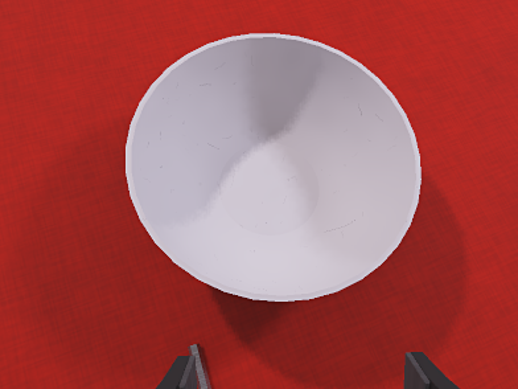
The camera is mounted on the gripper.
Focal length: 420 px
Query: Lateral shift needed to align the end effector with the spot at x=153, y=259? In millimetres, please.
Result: 85 millimetres to the left, more or less.
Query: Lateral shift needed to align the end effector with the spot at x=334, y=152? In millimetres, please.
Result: 33 millimetres to the right, more or less.
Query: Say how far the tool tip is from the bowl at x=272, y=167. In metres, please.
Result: About 0.160 metres from the bowl at x=272, y=167.
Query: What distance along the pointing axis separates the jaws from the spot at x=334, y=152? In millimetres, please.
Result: About 146 millimetres.
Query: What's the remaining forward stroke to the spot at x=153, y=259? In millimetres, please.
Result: Something like 108 millimetres.
